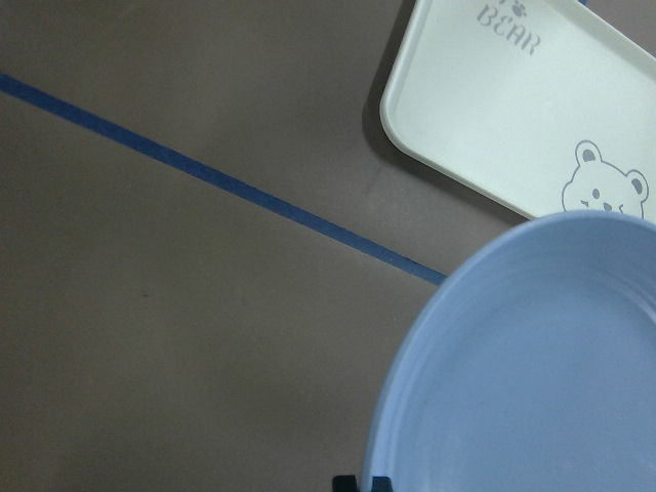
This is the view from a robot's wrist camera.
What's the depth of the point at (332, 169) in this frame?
0.317 m from the camera.

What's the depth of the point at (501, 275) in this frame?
0.181 m from the camera.

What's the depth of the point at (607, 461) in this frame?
0.193 m from the camera.

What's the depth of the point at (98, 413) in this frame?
0.247 m from the camera.

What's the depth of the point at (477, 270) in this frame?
0.175 m from the camera.

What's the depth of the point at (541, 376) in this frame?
0.191 m from the camera.

